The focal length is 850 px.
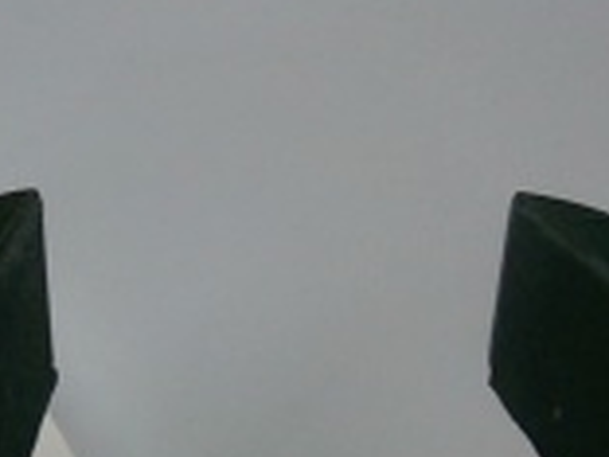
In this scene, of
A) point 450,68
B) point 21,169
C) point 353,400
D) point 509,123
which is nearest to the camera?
point 353,400

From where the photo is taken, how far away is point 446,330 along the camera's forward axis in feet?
0.90

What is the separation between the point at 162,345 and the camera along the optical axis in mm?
258

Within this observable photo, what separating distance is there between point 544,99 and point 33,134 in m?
0.21

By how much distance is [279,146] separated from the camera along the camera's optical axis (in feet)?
1.08

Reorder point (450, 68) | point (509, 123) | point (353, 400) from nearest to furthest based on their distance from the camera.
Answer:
point (353, 400) < point (509, 123) < point (450, 68)

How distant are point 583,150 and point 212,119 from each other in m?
0.14

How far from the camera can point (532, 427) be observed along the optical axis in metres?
0.10

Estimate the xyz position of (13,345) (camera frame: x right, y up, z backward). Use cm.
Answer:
(-3.2, -1.3, -8.9)

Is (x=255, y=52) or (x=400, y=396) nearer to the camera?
(x=400, y=396)

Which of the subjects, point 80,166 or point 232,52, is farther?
point 232,52

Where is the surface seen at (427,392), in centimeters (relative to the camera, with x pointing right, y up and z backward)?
(3.6, -5.0, -25.8)

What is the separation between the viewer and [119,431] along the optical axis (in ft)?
0.77

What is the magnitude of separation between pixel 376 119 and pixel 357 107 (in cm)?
1.0

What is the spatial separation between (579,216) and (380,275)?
186 millimetres

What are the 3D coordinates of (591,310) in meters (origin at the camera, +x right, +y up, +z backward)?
(0.029, -0.009, -0.091)

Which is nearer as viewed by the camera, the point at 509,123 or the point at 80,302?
the point at 80,302

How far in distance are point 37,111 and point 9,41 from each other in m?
0.05

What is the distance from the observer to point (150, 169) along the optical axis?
1.026ft

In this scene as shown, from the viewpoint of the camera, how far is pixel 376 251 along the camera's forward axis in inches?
11.68

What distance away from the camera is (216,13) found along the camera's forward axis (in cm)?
38.8

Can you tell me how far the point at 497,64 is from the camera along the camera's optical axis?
1.250 feet
